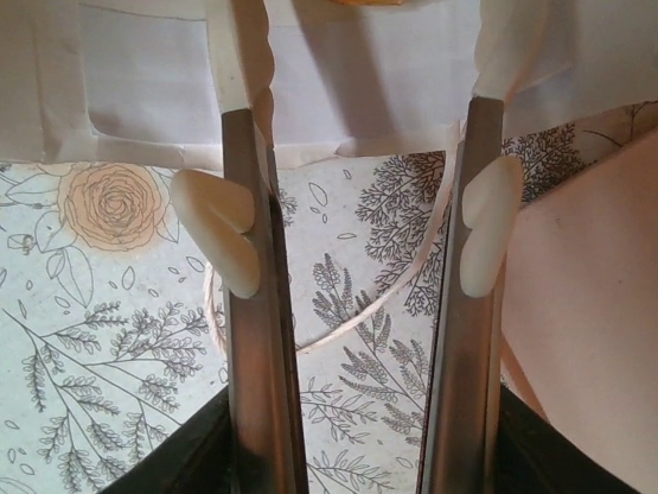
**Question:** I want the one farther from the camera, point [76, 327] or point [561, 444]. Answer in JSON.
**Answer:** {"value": "point [76, 327]"}

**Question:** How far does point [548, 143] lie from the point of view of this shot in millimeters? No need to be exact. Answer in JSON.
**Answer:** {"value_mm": 188}

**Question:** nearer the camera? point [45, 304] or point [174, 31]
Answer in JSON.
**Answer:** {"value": "point [174, 31]"}

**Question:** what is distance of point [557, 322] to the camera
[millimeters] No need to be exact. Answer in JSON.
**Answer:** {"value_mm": 200}

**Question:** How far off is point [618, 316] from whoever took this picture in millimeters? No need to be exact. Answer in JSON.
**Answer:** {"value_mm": 201}

